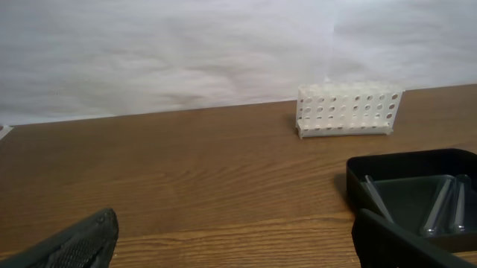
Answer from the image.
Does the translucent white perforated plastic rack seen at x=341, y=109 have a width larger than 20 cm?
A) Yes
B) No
B) No
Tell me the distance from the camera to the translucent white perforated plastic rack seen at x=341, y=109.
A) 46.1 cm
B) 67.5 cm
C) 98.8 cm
A) 46.1 cm
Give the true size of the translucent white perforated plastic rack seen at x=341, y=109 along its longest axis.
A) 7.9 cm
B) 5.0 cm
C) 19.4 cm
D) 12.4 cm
C) 19.4 cm
